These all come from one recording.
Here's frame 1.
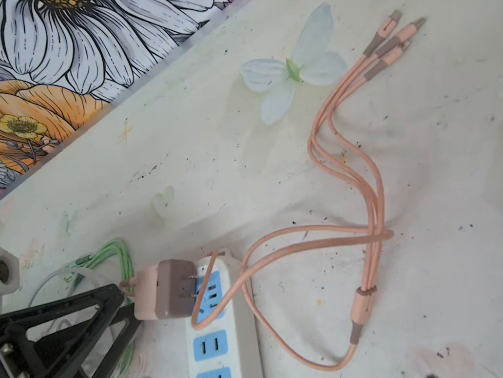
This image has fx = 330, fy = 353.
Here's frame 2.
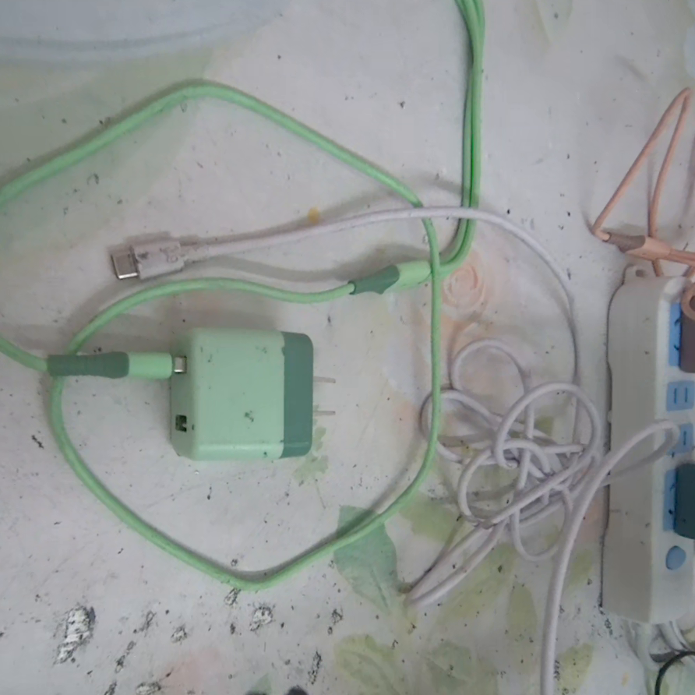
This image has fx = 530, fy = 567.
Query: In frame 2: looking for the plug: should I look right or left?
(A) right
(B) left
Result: B
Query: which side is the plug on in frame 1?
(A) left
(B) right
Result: A
